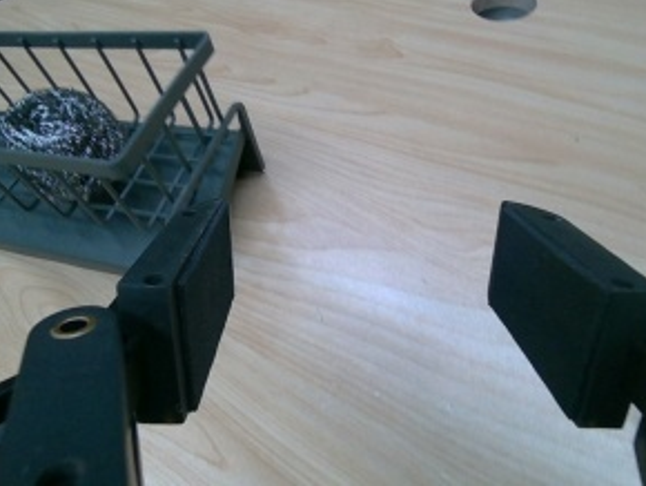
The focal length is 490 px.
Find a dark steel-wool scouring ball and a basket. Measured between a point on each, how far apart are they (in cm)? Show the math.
Dark steel-wool scouring ball: pixel (59, 123), depth ≈ 23.8 cm
Basket: pixel (179, 163), depth ≈ 27.3 cm
Offset in the image plane ≈ 5.2 cm
Depth offset = 27.3 - 23.8 = 3.5 cm
Total distance = sqrt(offset in the image plane^2 + depth offset^2) = sqrt(5.2^2 + 3.5^2) = 6.3 cm
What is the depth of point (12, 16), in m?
0.534
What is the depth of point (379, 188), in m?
0.294
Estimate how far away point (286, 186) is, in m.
0.308
